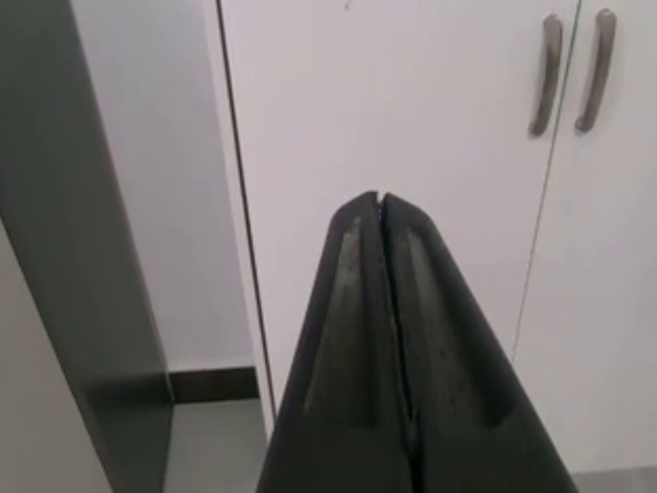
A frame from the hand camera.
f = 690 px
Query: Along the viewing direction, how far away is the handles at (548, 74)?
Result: It's about 56 cm away.
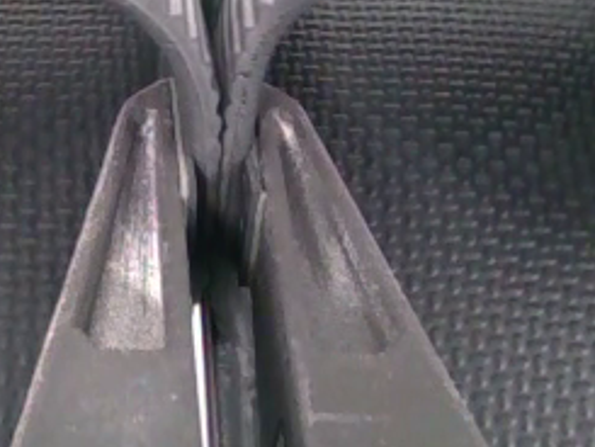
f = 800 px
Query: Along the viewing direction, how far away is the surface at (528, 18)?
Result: It's about 14 cm away.
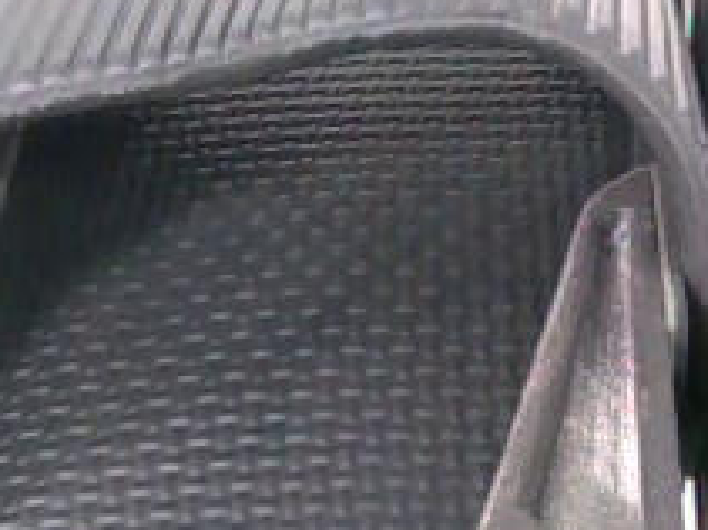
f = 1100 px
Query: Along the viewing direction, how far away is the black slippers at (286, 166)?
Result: It's about 14 cm away.
